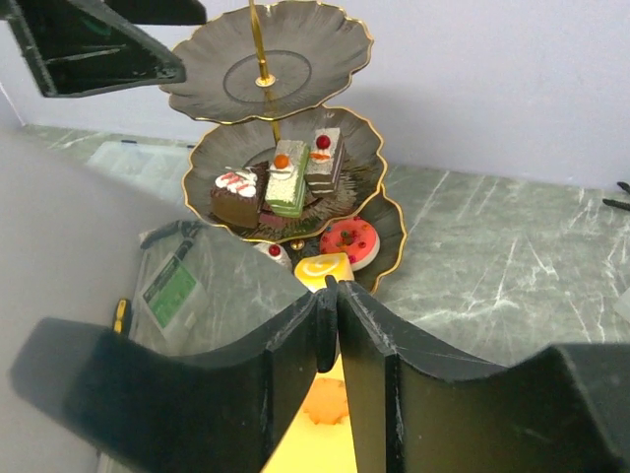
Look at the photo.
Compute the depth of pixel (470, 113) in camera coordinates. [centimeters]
approx. 54.2 centimeters
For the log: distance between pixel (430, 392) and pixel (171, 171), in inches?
approx. 23.2 inches
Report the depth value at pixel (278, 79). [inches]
approx. 13.9 inches
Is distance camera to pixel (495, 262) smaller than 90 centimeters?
yes
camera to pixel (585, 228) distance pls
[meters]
approx. 0.520 meters
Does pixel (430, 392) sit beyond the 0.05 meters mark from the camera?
yes
